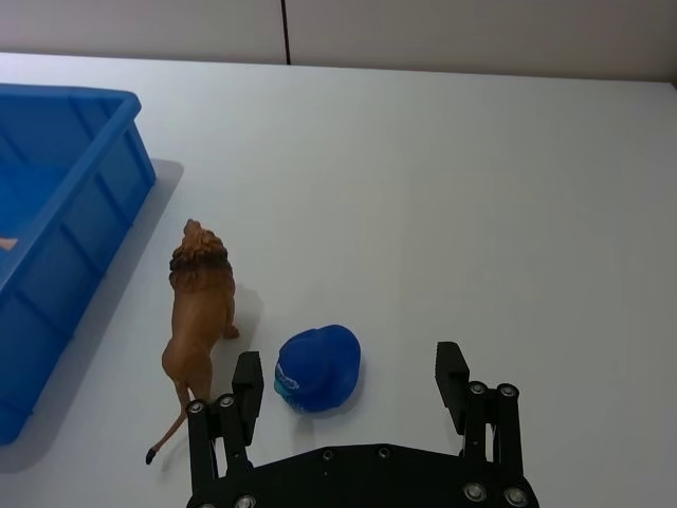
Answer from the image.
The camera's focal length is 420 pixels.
**From the camera's point of view, how much farther is the surface at [549, 224] than the surface at [276, 315]?
[a] 0.050 m
[b] 0.034 m**
a

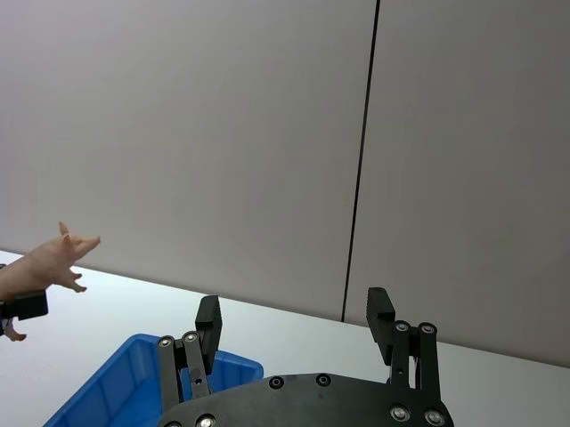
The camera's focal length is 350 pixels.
**From the camera's point of view, how much farther is the surface at [293, 229] than the surface at [472, 156]?
[a] 0.407 m
[b] 0.114 m
[c] 0.215 m**
b

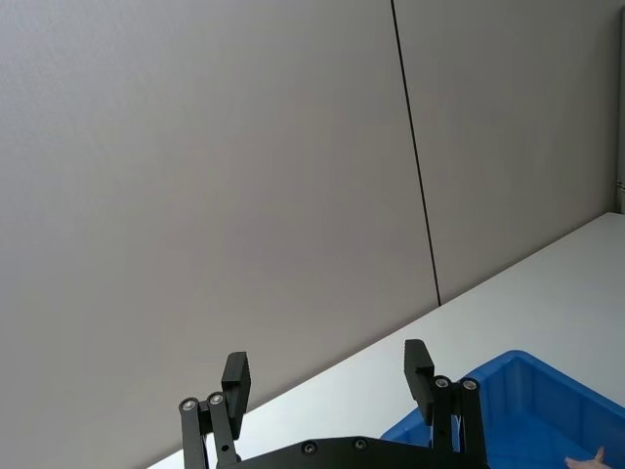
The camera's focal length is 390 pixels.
**From the camera's point of view, how much farther is the surface at [437, 245] than the surface at [100, 277]?
[a] 0.096 m
[b] 0.068 m
[c] 0.192 m
[d] 0.136 m**
c

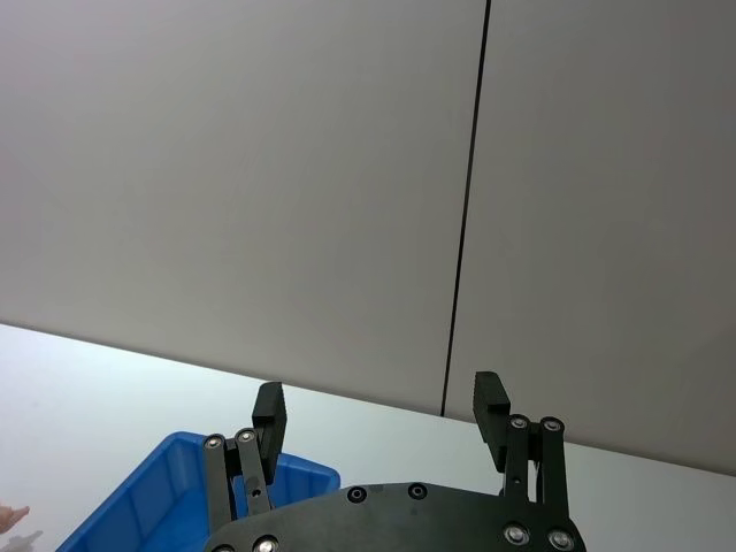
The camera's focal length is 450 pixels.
**From the camera's point of view, how much farther is the surface at [397, 358] than the surface at [726, 165]?
[a] 0.091 m
[b] 0.178 m**
b

